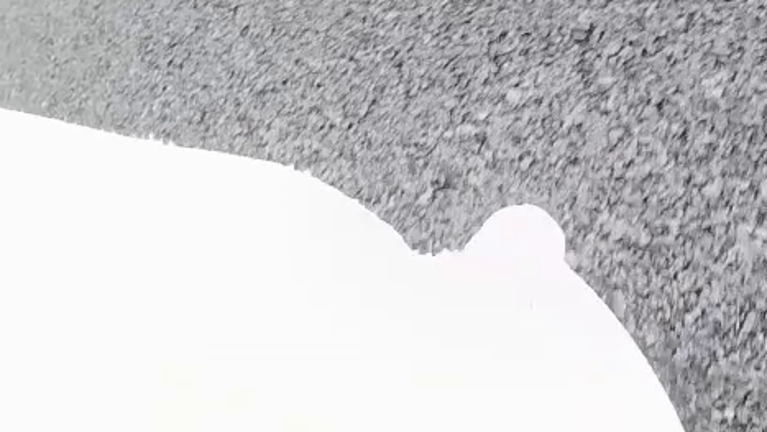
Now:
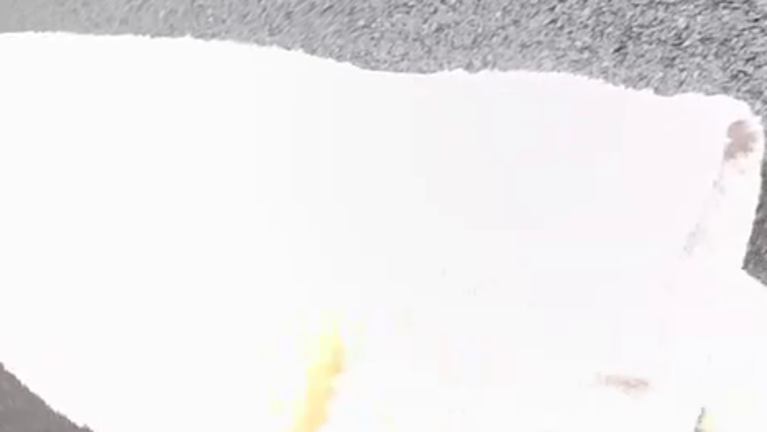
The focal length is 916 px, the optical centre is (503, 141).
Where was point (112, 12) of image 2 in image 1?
out of view
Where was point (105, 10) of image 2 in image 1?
out of view
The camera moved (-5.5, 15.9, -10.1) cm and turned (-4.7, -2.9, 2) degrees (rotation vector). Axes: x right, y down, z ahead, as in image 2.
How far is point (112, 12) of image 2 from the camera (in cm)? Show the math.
Same point in image 1: out of view, so can't triangulate
Depth by eye ≈ 30.2 cm
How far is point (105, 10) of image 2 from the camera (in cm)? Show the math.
Same point in image 1: out of view, so can't triangulate
Depth by eye ≈ 30.6 cm
